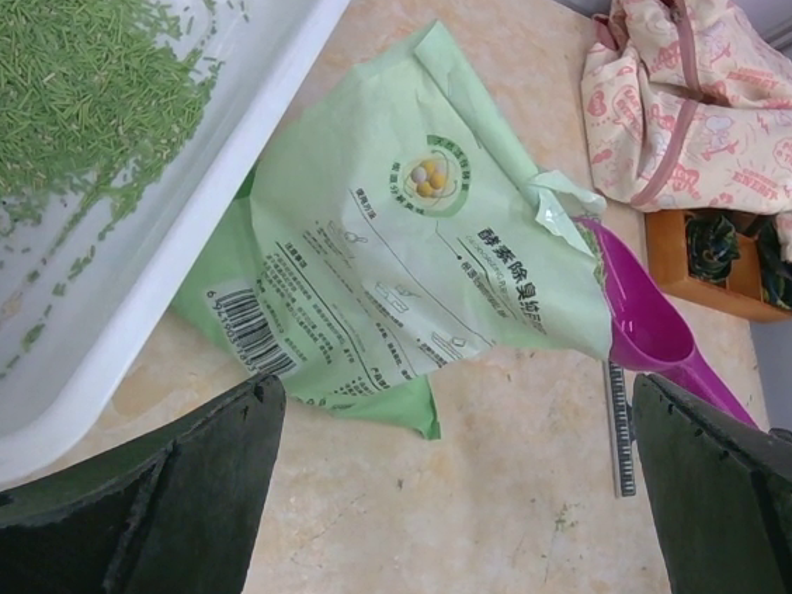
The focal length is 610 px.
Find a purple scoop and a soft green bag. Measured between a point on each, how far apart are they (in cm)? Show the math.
Purple scoop: at (655, 346), depth ≈ 38.9 cm
Soft green bag: at (395, 257), depth ≈ 33.6 cm
Difference across the image ≈ 16.9 cm
Depth difference = 38.9 − 33.6 = 5.3 cm
Distance = √(difference across the image² + depth difference²) = √(16.9² + 5.3²) = 17.7 cm
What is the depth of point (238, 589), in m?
0.118
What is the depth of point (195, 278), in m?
0.365
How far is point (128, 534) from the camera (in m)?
0.079
